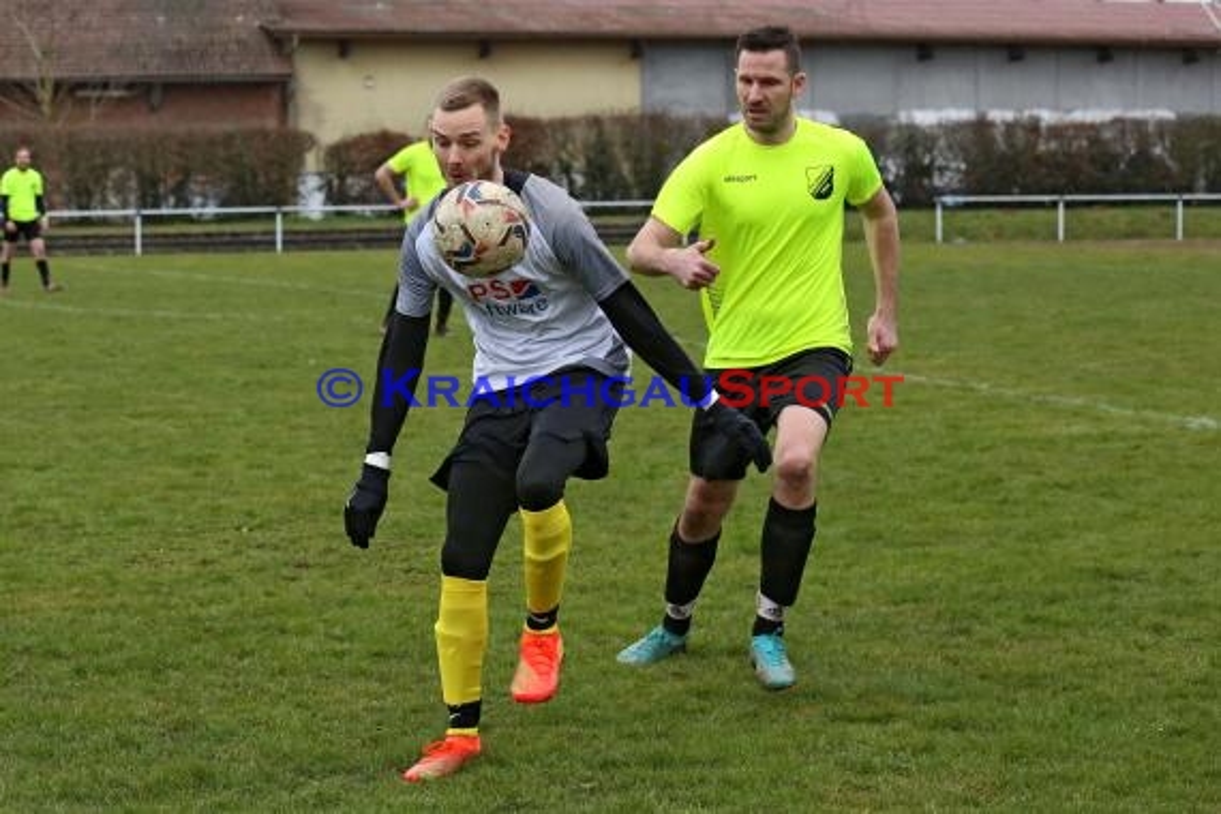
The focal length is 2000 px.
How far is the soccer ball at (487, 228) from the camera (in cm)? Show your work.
Opposite edges: (480, 179), (480, 278)
Physical span ~ 27.2 cm
Apparent span = 278 - 179 = 99 px
Depth = focal length * physical span / apparent span = 2000 * 27.2 / 99 = 549.5 cm
